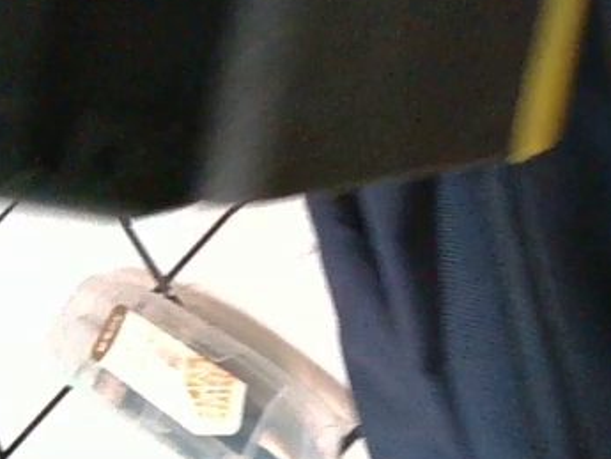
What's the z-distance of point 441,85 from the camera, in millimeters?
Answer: 74 mm
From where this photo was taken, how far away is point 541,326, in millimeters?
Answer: 116 mm
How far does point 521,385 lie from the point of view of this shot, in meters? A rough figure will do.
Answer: 0.12 m
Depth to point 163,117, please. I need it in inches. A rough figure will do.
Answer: 3 in
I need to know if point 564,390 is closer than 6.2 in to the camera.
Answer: Yep
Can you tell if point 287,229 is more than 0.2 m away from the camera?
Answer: Yep
